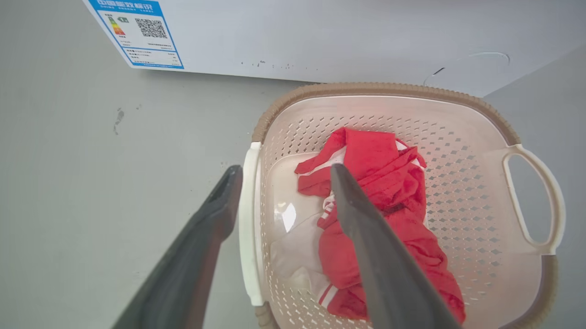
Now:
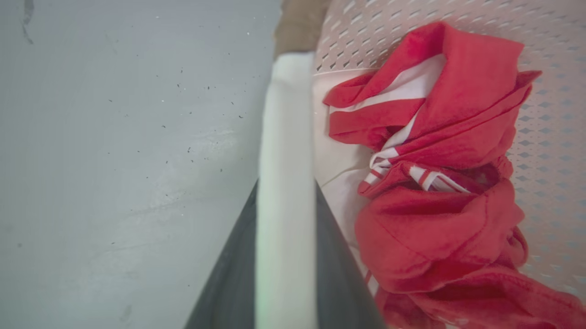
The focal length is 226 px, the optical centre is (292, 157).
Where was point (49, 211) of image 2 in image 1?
[93, 251]
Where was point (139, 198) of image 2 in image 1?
[164, 240]
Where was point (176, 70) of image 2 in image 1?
[202, 153]
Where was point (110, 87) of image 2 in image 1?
[156, 164]
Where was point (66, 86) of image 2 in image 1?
[127, 163]
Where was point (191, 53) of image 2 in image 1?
[212, 143]
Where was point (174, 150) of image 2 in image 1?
[194, 205]
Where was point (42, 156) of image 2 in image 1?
[98, 209]
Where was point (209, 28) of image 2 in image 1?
[225, 129]
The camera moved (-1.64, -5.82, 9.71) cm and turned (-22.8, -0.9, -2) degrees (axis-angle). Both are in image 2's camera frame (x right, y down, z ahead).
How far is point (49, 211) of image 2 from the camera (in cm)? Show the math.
Match in image 1: (93, 251)
Lens distortion: too large to triangulate
Depth by eye ≈ 20.3 cm
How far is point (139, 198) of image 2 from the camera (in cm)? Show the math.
Match in image 1: (164, 240)
Lens distortion: small
With the camera's turn undone = (164, 240) rotated by (22.8, 0.9, 2) degrees = (175, 142)
Shift in y = 142 − 198 = -56 px
Pixels from centre = 142 − 157 = -15 px
Depth = (focal length × move down − pixels from centre × move ahead) ÷ shift = (226 × (-5.82) − (-15) × 9.71) ÷ (-56) = (-1315.32 − (-145.65)) ÷ (-56) = -1169.67 ÷ (-56) = 20.9 cm
